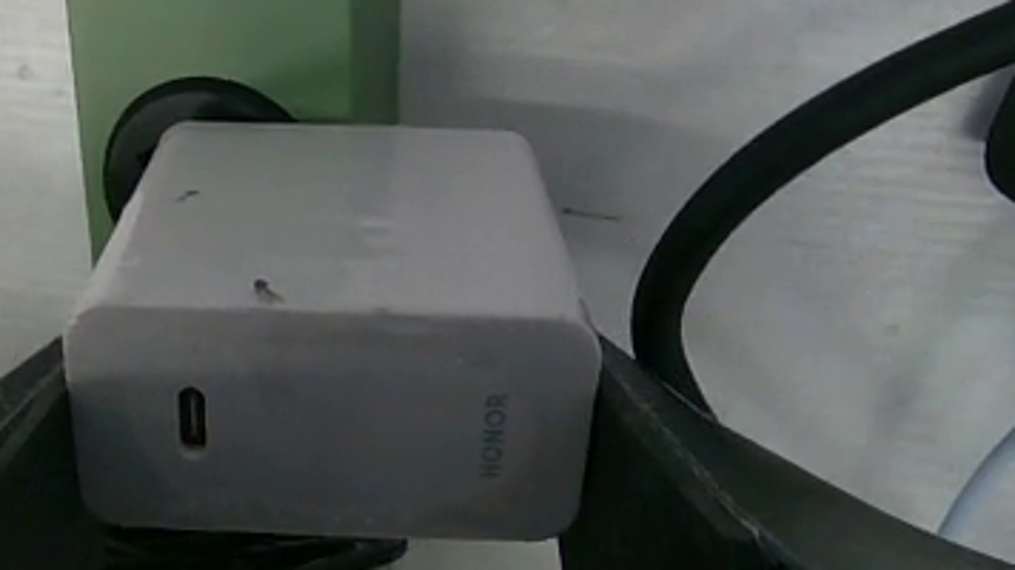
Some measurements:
1. Sliding the white charger plug located at (329, 334) straight sideways out of the frame, which way is the longer trip, left or right?
right
2. Would the white charger plug located at (329, 334) survive a crop that discards the right half of the image?
yes
